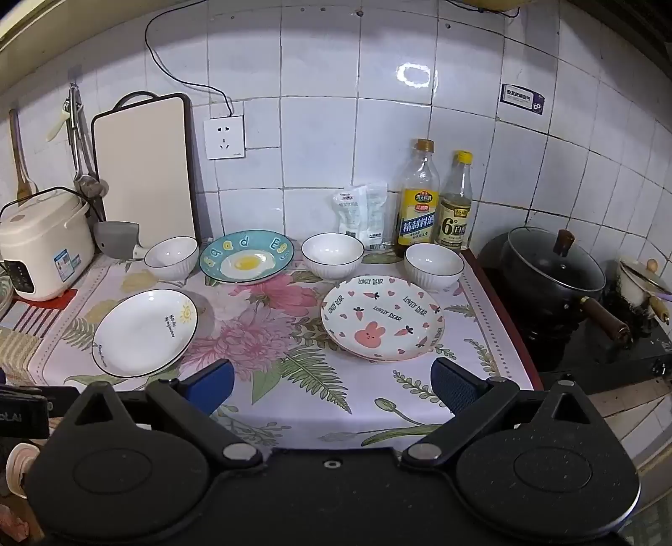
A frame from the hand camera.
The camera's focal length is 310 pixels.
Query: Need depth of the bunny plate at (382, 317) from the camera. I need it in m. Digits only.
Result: 0.521
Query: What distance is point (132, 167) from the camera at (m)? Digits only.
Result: 0.566
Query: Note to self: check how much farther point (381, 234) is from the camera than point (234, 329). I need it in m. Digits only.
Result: 0.175
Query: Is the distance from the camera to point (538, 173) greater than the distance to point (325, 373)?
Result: yes
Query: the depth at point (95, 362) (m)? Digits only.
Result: 0.378
